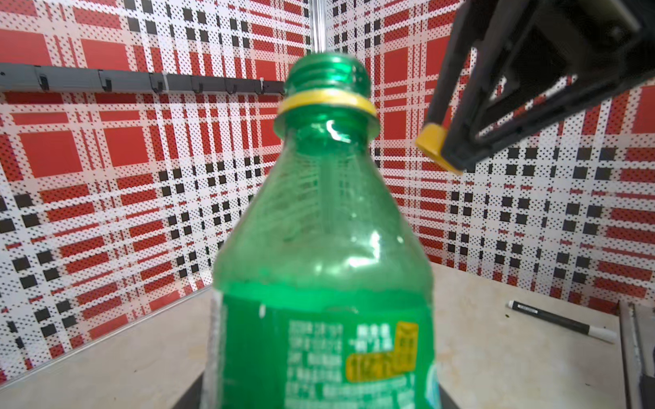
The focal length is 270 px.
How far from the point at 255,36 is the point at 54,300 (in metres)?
0.699

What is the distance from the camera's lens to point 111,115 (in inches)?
19.85

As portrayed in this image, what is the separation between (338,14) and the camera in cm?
81.0

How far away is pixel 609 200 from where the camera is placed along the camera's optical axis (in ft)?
1.776

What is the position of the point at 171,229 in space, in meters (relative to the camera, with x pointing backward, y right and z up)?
(-0.633, -0.376, -0.057)

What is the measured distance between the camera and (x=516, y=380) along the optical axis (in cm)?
40.6

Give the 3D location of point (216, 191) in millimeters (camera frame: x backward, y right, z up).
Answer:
(-704, -294, 31)

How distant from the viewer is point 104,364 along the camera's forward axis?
447mm

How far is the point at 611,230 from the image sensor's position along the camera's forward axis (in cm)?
54.8

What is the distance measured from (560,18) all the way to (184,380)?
55.0 centimetres

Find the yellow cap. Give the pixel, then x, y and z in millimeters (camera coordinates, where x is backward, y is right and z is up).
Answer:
(432,143), at (-143, 53, 29)

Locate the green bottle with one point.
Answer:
(324, 269)

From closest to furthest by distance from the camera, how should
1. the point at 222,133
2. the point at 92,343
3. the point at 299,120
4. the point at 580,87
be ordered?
1. the point at 299,120
2. the point at 580,87
3. the point at 92,343
4. the point at 222,133

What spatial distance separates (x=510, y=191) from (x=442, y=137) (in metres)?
0.612

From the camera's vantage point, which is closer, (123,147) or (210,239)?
(123,147)

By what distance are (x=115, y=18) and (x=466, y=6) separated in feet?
1.993

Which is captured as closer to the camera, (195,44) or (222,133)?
(195,44)

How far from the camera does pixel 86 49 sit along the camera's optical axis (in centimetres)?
45.9

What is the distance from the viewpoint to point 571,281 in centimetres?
60.4
